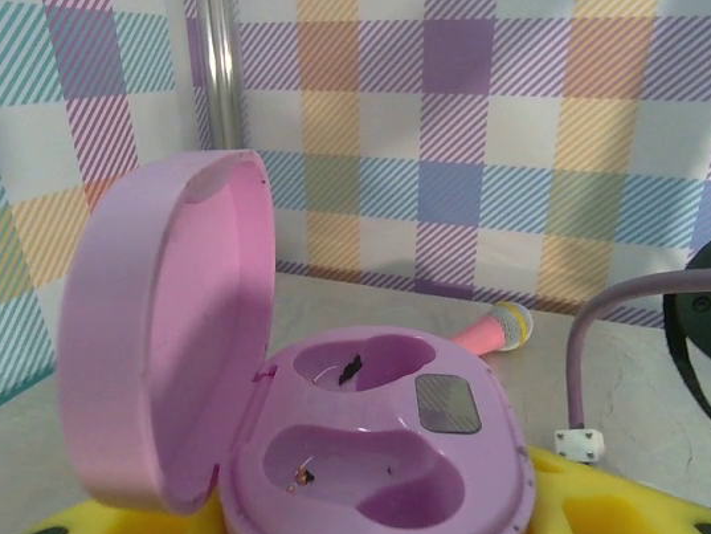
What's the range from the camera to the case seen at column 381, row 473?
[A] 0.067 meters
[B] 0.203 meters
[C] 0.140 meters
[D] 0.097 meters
A
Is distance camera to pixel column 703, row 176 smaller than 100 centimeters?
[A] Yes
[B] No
A
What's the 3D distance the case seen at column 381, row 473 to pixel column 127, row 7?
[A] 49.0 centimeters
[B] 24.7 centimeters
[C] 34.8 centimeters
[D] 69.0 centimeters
D
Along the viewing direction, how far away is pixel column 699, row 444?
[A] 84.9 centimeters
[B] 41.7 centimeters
B
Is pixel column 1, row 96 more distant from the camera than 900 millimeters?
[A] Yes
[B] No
B
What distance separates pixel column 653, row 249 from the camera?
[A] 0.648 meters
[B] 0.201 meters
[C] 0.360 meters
A
